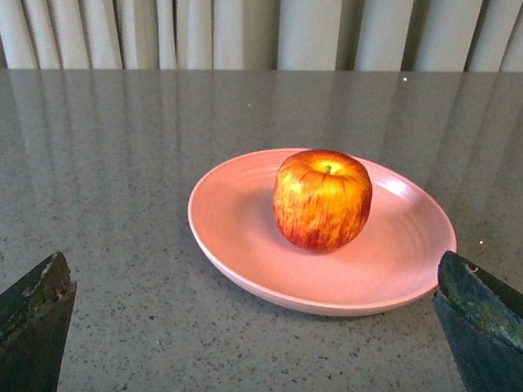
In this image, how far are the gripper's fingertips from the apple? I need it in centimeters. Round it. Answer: 20
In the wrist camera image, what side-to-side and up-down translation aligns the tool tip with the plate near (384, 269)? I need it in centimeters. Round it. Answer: right by 12, then down by 15
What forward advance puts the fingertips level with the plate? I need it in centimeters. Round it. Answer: 15
